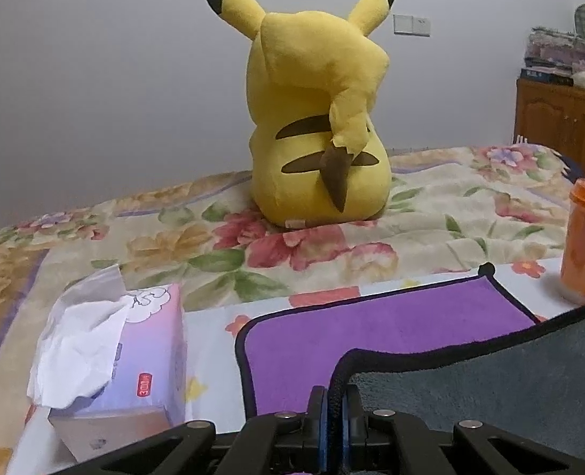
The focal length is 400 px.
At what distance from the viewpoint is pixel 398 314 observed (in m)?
0.371

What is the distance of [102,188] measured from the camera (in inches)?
59.44

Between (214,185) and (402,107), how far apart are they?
3.667 ft

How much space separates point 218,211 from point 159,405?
52.4 cm

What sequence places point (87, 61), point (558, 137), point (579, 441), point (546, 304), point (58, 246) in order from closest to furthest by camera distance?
point (579, 441)
point (546, 304)
point (58, 246)
point (87, 61)
point (558, 137)

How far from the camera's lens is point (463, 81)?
1609 millimetres

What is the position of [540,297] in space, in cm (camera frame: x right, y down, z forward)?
(28.0, 5.9, 38.5)

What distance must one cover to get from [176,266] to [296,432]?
489mm

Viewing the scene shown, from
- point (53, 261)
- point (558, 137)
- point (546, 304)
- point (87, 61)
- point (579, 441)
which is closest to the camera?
point (579, 441)

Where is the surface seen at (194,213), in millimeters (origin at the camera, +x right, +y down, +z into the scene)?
(-185, -49, 735)

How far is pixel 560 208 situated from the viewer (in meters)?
0.673

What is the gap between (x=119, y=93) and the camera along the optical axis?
4.522 ft

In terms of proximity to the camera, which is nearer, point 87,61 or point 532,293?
point 532,293

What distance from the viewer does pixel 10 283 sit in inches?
19.86

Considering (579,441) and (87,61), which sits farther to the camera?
(87,61)

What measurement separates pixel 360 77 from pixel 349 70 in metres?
0.019

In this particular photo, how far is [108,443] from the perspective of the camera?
0.737ft

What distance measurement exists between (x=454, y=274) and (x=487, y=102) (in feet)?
5.196

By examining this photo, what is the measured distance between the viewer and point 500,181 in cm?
81.1

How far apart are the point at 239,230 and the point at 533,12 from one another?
1.867 metres

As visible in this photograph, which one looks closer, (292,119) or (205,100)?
(292,119)

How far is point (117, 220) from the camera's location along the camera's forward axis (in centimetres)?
73.3

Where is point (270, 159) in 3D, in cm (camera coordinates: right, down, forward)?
(-3.5, -12.3, 61.6)
